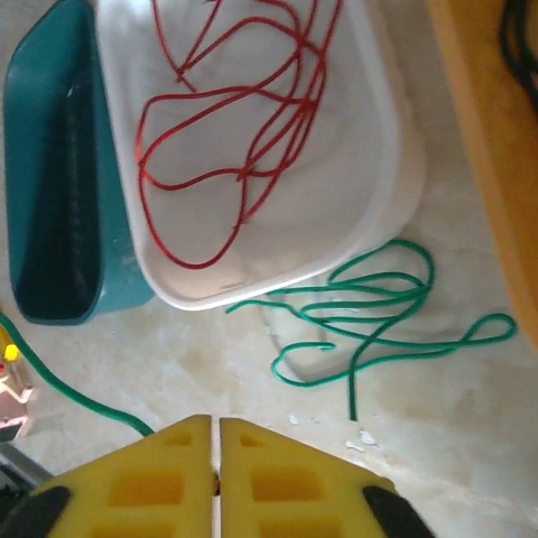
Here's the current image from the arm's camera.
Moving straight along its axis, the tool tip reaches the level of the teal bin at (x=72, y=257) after 33 cm.
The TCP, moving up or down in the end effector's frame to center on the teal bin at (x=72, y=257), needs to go 10 cm down.
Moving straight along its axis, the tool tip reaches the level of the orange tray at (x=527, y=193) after 8 cm.
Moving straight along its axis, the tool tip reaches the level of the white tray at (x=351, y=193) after 16 cm.
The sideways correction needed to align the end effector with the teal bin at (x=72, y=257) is 14 cm left.
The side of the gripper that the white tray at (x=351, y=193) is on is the right.
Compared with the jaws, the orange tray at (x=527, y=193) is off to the right.
